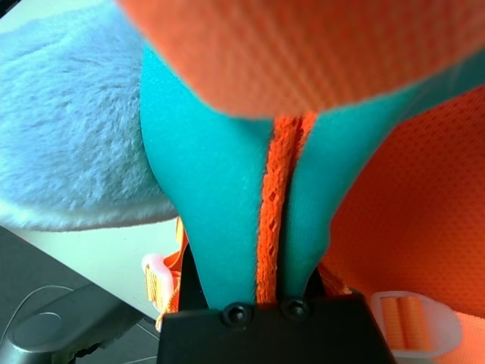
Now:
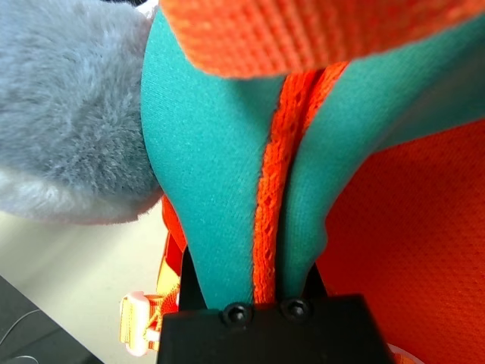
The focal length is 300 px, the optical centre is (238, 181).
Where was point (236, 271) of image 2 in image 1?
moved
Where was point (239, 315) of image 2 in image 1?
on the gripper
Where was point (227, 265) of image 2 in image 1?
moved
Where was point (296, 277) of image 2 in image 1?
on the gripper
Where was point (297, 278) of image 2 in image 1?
on the gripper
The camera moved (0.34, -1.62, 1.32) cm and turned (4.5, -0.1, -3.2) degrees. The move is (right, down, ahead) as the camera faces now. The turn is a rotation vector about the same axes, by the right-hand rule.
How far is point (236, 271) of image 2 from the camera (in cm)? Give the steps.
Match in image 1: it moved, so can't triangulate
Estimated depth ≈ 6.8 cm
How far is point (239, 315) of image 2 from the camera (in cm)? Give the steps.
Match in image 1: it moves with the camera, so can't triangulate
Estimated depth ≈ 6.8 cm
